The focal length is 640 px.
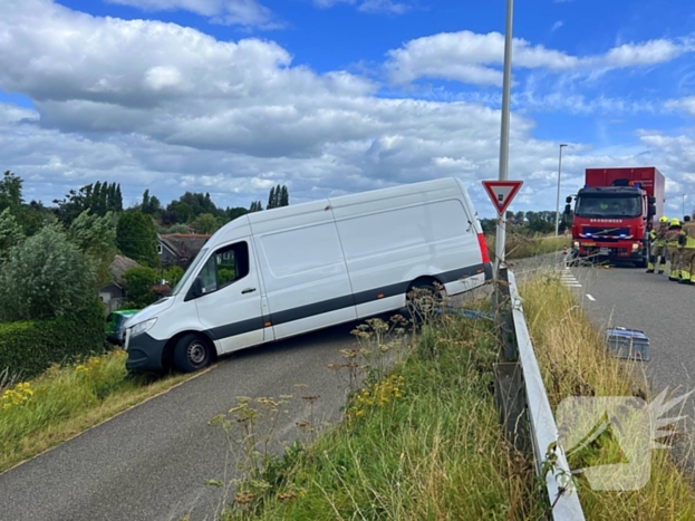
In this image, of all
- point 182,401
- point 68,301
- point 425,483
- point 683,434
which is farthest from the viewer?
point 68,301

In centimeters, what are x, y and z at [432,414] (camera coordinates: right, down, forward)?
(63, 115, 478)

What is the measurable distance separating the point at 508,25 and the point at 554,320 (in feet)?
30.3

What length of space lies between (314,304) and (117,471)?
5.12 m

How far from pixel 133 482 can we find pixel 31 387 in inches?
207

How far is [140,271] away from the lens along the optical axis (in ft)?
171

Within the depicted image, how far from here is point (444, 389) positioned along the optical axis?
531cm

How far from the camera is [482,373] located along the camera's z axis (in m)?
5.38

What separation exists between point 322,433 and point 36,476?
3090 millimetres

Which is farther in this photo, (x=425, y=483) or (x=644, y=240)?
(x=644, y=240)

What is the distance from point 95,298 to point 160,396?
55.2ft

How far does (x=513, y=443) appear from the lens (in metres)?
3.59

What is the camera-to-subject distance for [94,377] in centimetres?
1096

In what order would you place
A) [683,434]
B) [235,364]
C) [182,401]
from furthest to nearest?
1. [235,364]
2. [182,401]
3. [683,434]

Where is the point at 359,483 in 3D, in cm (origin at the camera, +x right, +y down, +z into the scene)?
(8, 138, 395)

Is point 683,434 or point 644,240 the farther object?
point 644,240

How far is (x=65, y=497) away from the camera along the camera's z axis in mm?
5578

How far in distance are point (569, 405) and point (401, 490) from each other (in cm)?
138

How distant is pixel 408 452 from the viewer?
13.0 ft

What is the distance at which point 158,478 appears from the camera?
18.6 ft

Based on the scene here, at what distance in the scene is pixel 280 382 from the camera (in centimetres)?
866

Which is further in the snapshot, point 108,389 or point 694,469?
point 108,389

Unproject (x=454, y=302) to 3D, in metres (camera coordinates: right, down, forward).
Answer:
(1.39, 0.55, 8.33)
